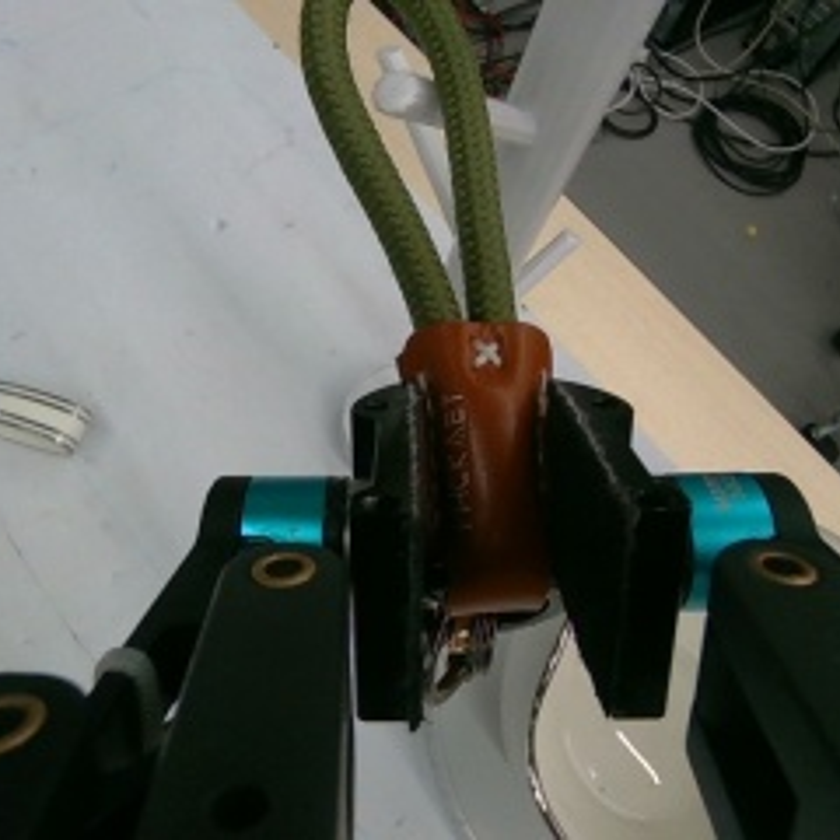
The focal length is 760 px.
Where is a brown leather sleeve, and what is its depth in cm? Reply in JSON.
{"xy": [474, 362], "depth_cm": 9.0}
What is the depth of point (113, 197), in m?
0.353
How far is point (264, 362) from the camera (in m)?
0.333
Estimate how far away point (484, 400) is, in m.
0.090
